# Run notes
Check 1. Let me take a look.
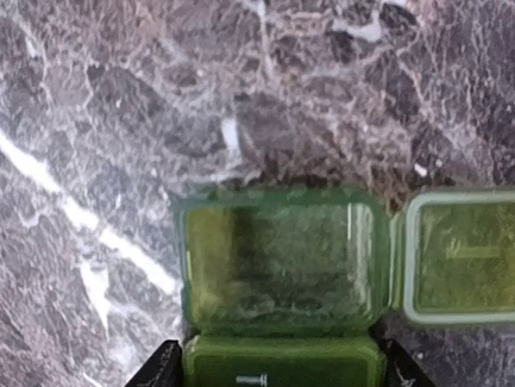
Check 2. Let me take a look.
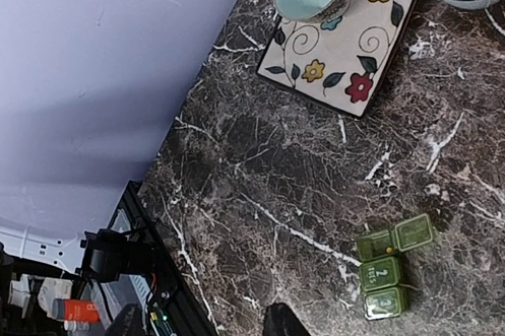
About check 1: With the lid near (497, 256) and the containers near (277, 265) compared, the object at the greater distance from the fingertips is the lid.
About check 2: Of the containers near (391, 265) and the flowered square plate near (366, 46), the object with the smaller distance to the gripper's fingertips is the containers.
